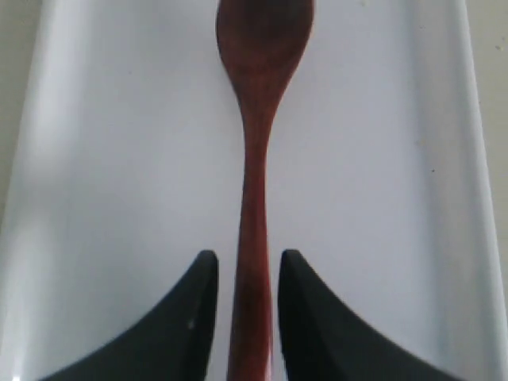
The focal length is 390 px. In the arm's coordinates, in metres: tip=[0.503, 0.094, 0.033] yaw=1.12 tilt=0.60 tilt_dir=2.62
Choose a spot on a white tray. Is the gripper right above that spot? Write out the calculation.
White tray: pixel (125, 186)
Going straight down, the gripper lands at: (244, 274)
Error right in the image ~ -0.051 m
Error up in the image ~ 0.035 m
Image right, in the arm's axes = (cos(yaw), sin(yaw)) = (cos(1.12), sin(1.12)) = (0.436, 0.900)
Image up, in the arm's axes = (-sin(yaw), cos(yaw)) = (-0.900, 0.436)
Move = error right * image right + error up * image up = -0.051 * (0.436, 0.900) + 0.035 * (-0.900, 0.436) = (-0.054, -0.031) m
Target = tip + move = (0.503, 0.094) + (-0.054, -0.031) = (0.449, 0.063) m
Distance to move = sqrt((-0.054)**2 + (-0.031)**2) = 0.062 m
Lined up (within 0.02 m)? 0.062 >= 0.02, so no
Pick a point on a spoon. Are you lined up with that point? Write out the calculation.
Spoon: pixel (262, 33)
Going straight down, the gripper lands at: (244, 274)
Error right in the image ~ 0.004 m
Error up in the image ~ 0.098 m
Image right, in the arm's axes = (cos(yaw), sin(yaw)) = (cos(1.12), sin(1.12)) = (0.436, 0.900)
Image up, in the arm's axes = (-sin(yaw), cos(yaw)) = (-0.900, 0.436)
Move = error right * image right + error up * image up = 0.004 * (0.436, 0.900) + 0.098 * (-0.900, 0.436) = (-0.086, 0.046) m
Target = tip + move = (0.503, 0.094) + (-0.086, 0.046) = (0.417, 0.140) m
Distance to move = sqrt((-0.086)**2 + 0.046**2) = 0.098 m
Lined up (within 0.02 m)? 0.098 >= 0.02, so no
